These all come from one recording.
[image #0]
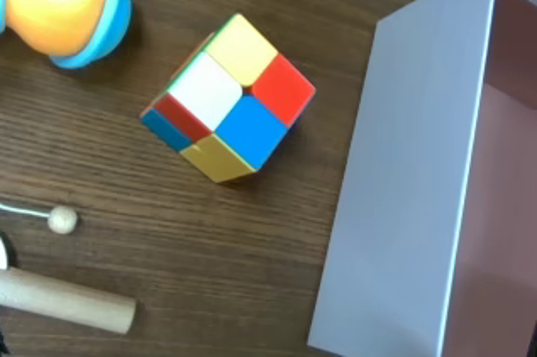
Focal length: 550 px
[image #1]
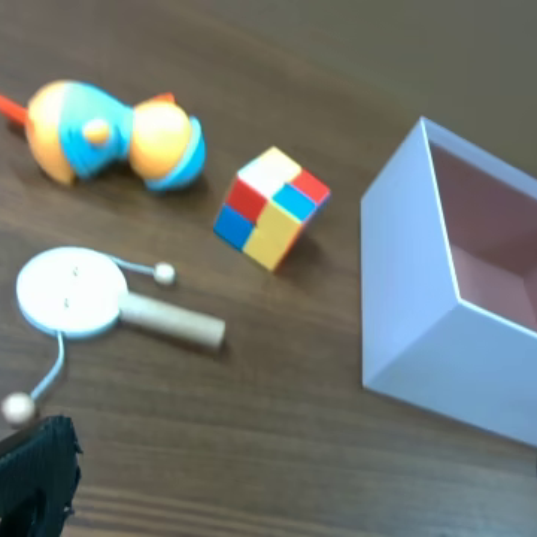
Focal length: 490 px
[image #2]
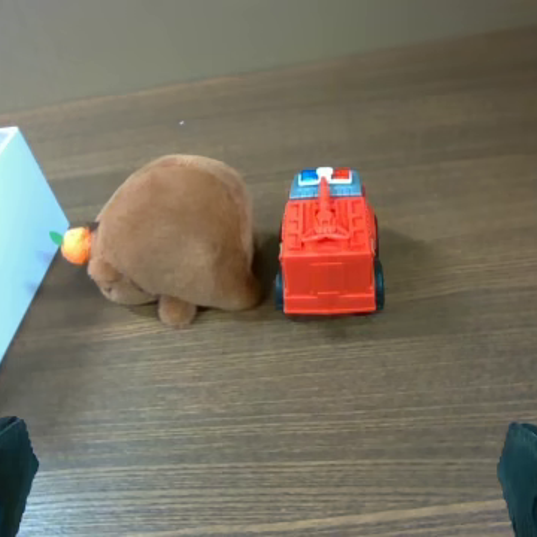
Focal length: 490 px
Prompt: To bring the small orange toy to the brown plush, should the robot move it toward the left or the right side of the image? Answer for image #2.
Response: Right.

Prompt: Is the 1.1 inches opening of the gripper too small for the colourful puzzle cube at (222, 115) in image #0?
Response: Yes.

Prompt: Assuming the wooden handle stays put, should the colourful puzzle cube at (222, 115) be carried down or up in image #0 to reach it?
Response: Down.

